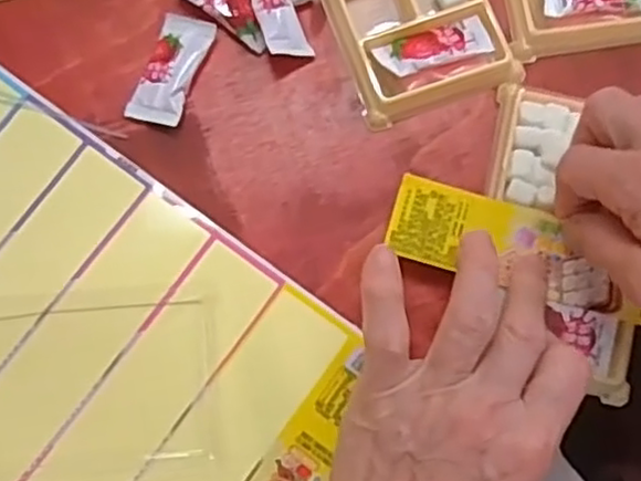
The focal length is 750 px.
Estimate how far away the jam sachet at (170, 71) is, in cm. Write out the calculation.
Endpoints: (192, 18), (147, 124)
Real span ~ 5.7 cm
Span in the image = sqrt((192 - 147)**2 + (124 - 18)**2) = 115 px
Depth = focal length * real span / span in the image = 750 * 5.7 / 115 = 37.2 cm
